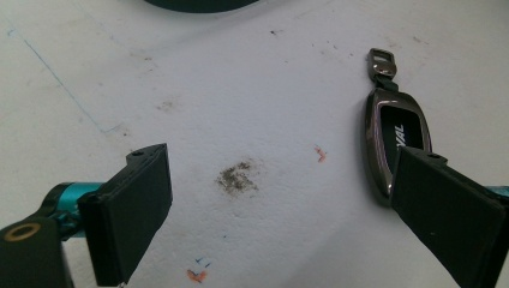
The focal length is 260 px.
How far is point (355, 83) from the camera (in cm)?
21.3
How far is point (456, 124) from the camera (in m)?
0.197
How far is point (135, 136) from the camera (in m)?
0.165
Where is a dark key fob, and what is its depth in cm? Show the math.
Location: (395, 125)
Edge pixels: (365, 126), (424, 117)
Span in the image = √((424 − 365)² + (126 − 117)²) = 60 px
Actual span ≈ 3.9 cm
Distance from the camera = focal length × actual span / span in the image = 260 × 3.9 / 60 = 16.9 cm
